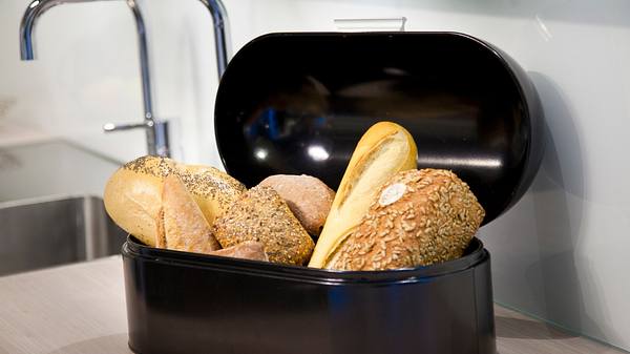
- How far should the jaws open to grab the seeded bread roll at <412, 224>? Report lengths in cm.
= 9.5
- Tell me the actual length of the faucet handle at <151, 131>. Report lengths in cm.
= 10.7
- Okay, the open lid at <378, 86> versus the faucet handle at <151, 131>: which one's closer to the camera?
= open lid
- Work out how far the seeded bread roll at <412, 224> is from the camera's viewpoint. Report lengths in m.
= 1.479
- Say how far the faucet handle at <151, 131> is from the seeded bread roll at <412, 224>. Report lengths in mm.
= 1026
